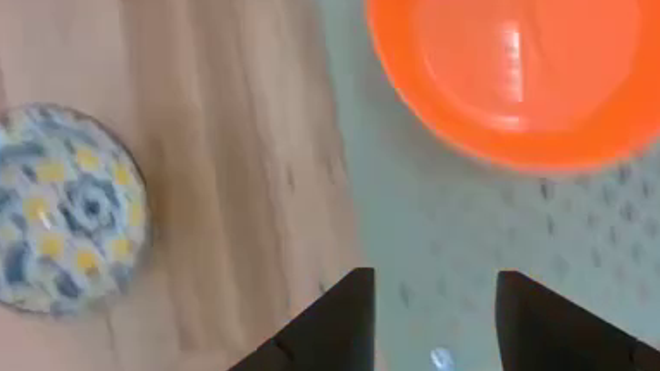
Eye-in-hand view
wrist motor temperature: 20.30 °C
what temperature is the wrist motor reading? 20.30 °C
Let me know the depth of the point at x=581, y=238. ~219 millimeters
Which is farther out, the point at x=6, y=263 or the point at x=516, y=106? the point at x=6, y=263
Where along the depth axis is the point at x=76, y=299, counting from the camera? ~354 millimeters
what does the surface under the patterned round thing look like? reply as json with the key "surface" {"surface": "light wood grain"}
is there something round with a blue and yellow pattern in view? yes, there is
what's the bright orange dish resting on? a pale greenish surface with small dark marks
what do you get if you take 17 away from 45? 45 minus 17 is 28.
